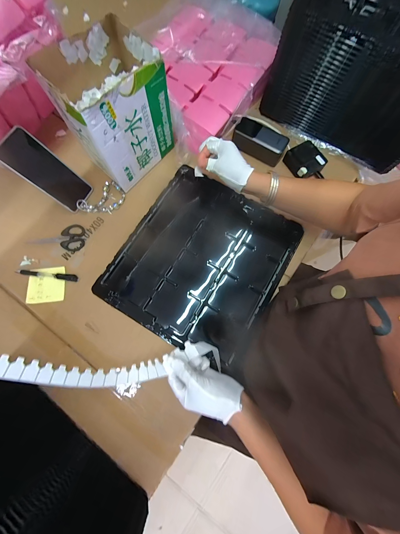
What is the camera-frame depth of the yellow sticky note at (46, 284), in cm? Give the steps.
Edge pixels: (27, 285), (65, 285)
Physical size across the view: about 8.2 cm
Size in pixels = 65 - 27 = 38 px
Focal length: about 210 px
Distance = focal length * physical size / size in pixels = 210 * 8.2 / 38 = 45.3 cm
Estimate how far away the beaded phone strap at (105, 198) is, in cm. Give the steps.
Edge pixels: (79, 210), (117, 184)
Physical size across the view: about 11.1 cm
Size in pixels = sqrt((117 - 79)^2 + (210 - 184)^2) = 46 px
Distance = focal length * physical size / size in pixels = 210 * 11.1 / 46 = 50.7 cm
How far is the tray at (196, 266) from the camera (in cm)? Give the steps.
Edge pixels: (242, 195), (153, 334)
Physical size across the view: about 37.0 cm
Size in pixels = sqrt((242 - 153)^2 + (334 - 195)^2) = 165 px
Distance = focal length * physical size / size in pixels = 210 * 37.0 / 165 = 47.1 cm
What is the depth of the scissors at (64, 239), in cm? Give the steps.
Edge pixels: (31, 244), (80, 225)
Physical size across the view: about 12.3 cm
Size in pixels = sqrt((80 - 31)^2 + (244 - 225)^2) = 53 px
Distance = focal length * physical size / size in pixels = 210 * 12.3 / 53 = 48.7 cm
